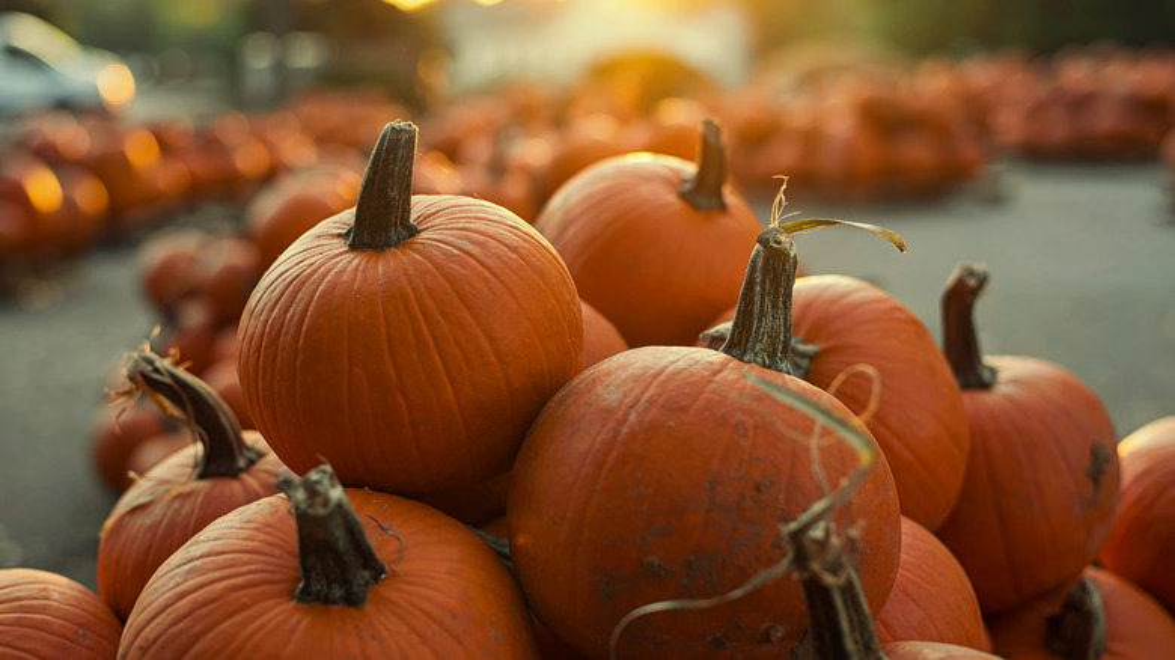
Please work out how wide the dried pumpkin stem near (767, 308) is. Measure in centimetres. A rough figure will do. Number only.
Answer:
4
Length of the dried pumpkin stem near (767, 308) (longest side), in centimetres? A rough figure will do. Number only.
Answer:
10
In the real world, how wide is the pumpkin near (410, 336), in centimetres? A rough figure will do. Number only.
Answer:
24
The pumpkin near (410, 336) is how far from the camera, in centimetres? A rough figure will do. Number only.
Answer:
88
